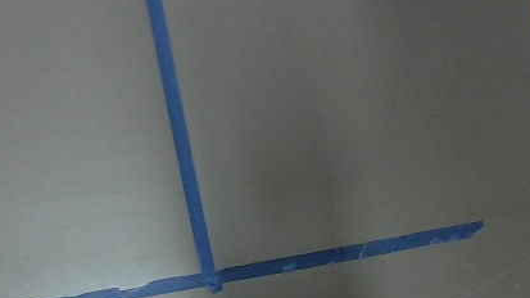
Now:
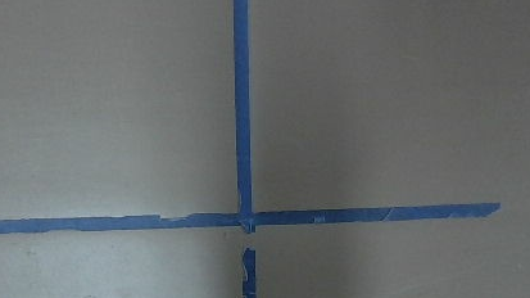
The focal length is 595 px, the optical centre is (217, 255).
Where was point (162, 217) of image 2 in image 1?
[121, 289]
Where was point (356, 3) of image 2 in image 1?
[289, 35]
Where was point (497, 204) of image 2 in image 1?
[480, 223]
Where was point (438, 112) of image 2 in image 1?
[398, 134]
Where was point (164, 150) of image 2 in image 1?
[113, 220]
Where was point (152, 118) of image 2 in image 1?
[94, 189]
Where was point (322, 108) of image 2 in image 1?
[272, 150]
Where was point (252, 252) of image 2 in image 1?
out of view
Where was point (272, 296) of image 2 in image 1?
out of view
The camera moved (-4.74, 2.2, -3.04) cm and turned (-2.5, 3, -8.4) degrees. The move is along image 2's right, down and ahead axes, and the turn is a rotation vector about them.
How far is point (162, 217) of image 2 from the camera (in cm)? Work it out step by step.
Same point in image 1: (121, 289)
Lens distortion: small
Corrected for the turn = (121, 289) rotated by (2.5, -3, 8.4) degrees = (87, 246)
Shift in x = 87 − 162 = -75 px
Pixels from centre = 87 − 217 = -130 px
Depth = (focal length × move right − pixels from centre × move ahead) / shift = (595 × (-4.74) − (-130) × (-3.04)) / (-75) = (-2820.3 − 395.2) / (-75) = -3215.5 / (-75) = 42.9 cm
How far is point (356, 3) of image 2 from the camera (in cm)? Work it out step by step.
Same point in image 1: (289, 35)
Lens distortion: small
Corrected for the turn = (289, 35) rotated by (2.5, -3, 8.4) degrees = (292, 17)
Shift in x = 292 − 356 = -64 px
Pixels from centre = 292 − 217 = 75 px
Depth = (focal length × move right − pixels from centre × move ahead) / shift = (595 × (-4.74) − 75 × (-3.04)) / (-64) = (-2820.3 − (-228)) / (-64) = -2592.3 / (-64) = 40.5 cm
